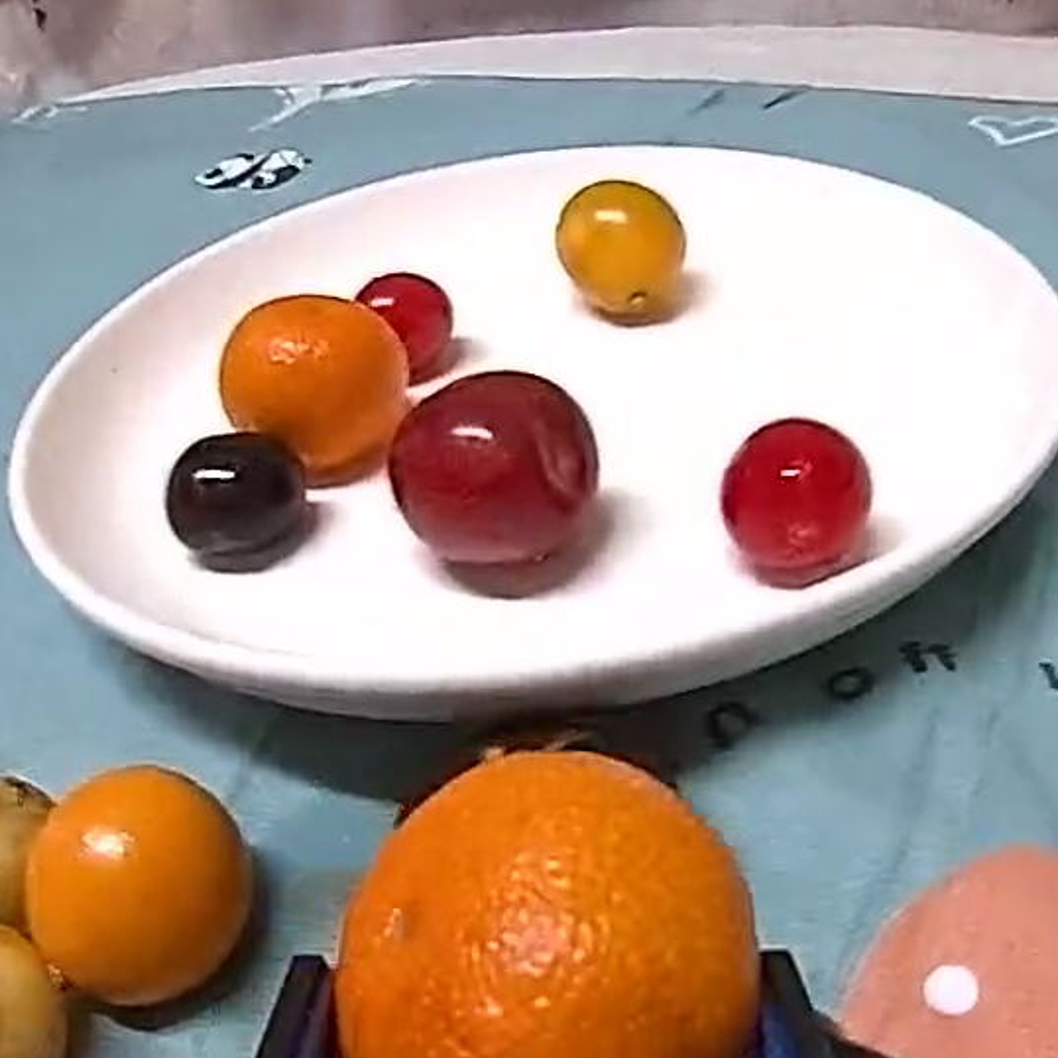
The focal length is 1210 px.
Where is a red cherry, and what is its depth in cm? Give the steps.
Pixel: (801, 484)
Opposite edges: (720, 500), (870, 500)
Size in pixels = 870 - 720 = 150 px
Physical size ≈ 2.9 cm
Distance from the camera = focal length × physical size / size in pixels = 1210 × 2.9 / 150 = 23.4 cm
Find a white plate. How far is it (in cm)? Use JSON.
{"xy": [844, 299], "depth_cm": 31.7}
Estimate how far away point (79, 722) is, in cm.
24.4
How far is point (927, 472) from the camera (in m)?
0.26
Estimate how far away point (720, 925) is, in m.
0.11
